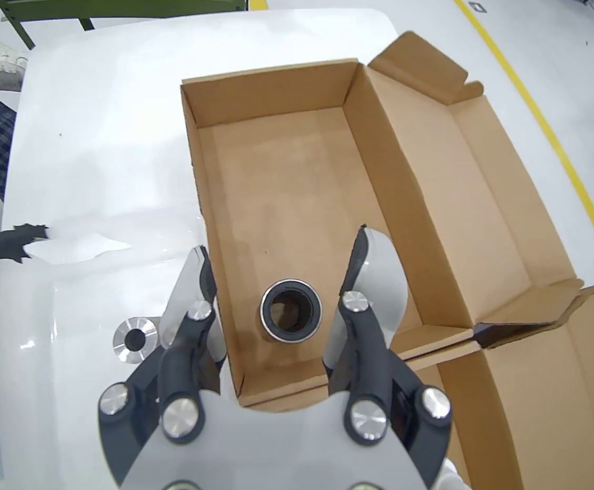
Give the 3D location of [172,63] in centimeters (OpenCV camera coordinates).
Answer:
(-17.9, -26.1, 34.2)

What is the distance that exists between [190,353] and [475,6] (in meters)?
2.52

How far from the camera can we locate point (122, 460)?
5.4 centimetres

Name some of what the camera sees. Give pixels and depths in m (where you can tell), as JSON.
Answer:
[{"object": "cardboard box", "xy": [273, 162], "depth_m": 0.313}, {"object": "bearing ring", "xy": [291, 310]}]

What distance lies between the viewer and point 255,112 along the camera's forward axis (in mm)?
318

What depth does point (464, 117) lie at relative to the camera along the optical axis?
389mm

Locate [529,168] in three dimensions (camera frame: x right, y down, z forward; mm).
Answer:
(1146, -379, 1211)

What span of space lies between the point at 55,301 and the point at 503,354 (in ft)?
1.46

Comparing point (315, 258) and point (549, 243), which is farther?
point (549, 243)

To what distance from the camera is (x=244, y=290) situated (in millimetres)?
268

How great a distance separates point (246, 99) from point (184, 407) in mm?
323

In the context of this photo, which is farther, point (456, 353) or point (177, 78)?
point (177, 78)

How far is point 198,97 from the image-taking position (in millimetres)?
274

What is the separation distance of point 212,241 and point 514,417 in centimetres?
31.3

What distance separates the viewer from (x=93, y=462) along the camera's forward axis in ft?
0.69

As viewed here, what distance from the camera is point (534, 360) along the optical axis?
0.794ft

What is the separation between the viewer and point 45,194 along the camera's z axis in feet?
0.90

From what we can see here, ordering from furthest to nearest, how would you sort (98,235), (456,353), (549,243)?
(549,243) > (456,353) > (98,235)
